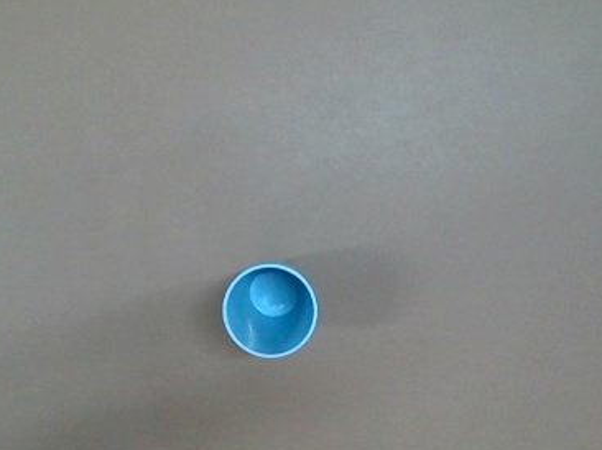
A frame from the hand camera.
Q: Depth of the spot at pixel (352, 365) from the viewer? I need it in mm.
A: 623 millimetres.
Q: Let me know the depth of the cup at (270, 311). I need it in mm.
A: Approximately 609 millimetres.
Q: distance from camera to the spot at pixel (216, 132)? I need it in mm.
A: Estimated at 612 millimetres.
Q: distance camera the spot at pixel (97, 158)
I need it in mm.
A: That's 614 millimetres.
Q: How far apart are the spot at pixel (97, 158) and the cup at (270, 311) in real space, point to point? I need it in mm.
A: Just about 220 millimetres.
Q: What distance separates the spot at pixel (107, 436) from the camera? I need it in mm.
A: Estimated at 631 millimetres.
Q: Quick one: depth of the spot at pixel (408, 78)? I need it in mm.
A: Roughly 605 millimetres from the viewpoint.
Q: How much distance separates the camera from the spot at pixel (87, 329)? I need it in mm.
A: That's 625 millimetres.
